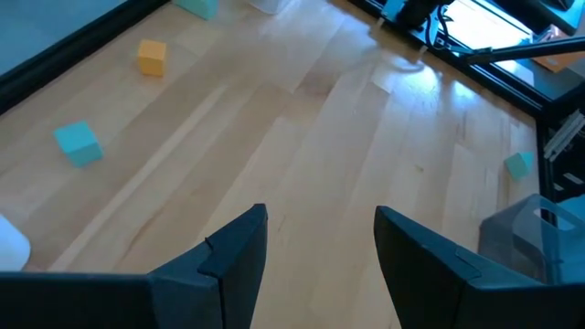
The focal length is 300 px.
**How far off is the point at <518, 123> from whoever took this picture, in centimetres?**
I'd estimate 62.1 centimetres.

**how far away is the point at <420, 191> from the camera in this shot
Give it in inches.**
Depth: 17.5 inches.

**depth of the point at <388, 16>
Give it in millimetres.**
The depth is 610 millimetres.

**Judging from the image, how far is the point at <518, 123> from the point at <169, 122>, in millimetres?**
Roughly 682 millimetres.

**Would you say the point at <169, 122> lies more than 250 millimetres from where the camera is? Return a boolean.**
True

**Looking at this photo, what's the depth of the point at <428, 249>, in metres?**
It's roughly 0.070 metres from the lens.

